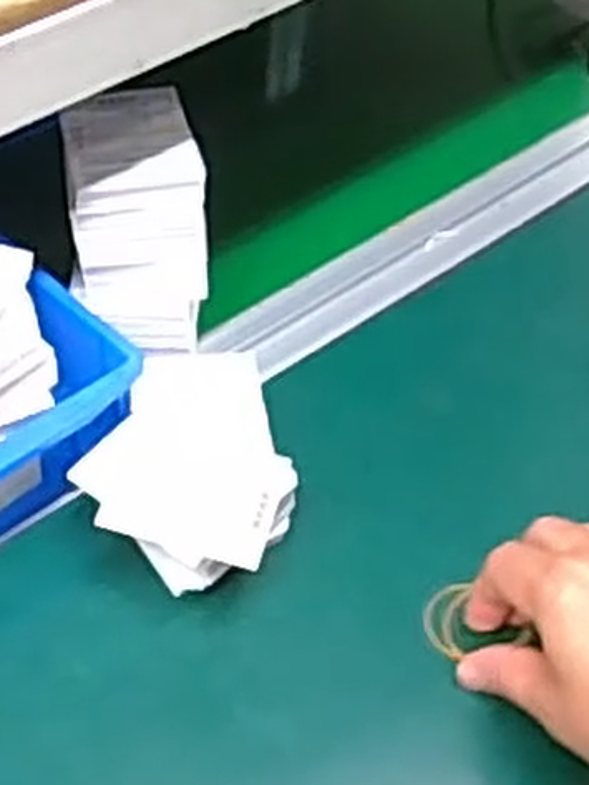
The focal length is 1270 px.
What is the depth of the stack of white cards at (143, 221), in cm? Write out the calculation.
Opposite edges: (128, 90), (149, 356)
Physical span ~ 12.5 cm
Apparent span = sqrt((149 - 128)**2 + (356 - 90)**2) = 267 px
Depth = focal length * physical span / apparent span = 1270 * 12.5 / 267 = 59.5 cm
